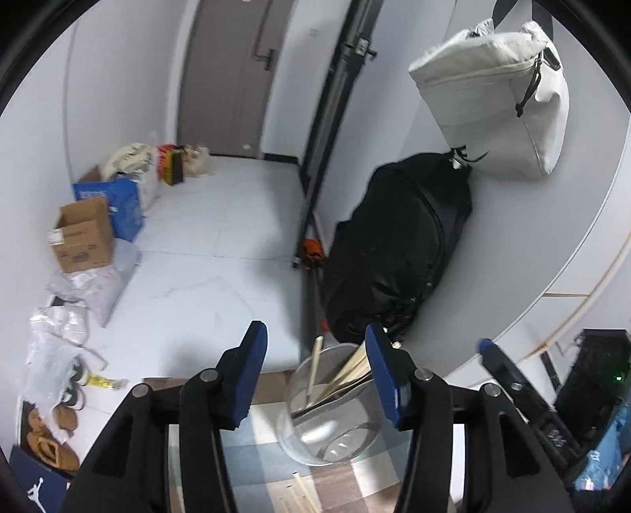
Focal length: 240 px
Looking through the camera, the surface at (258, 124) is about 189.2 centimetres away.
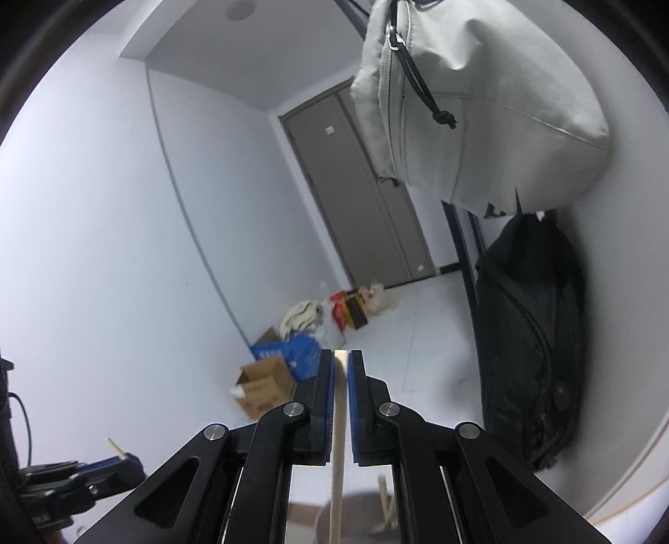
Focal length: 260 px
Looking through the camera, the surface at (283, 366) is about 116.1 centimetres away.
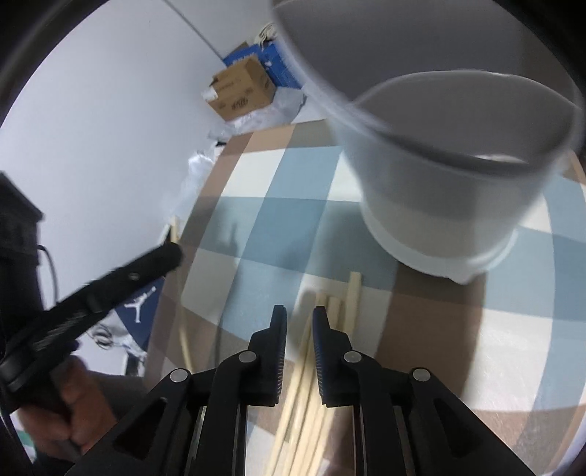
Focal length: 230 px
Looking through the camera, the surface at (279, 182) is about 20.3 centimetres away.
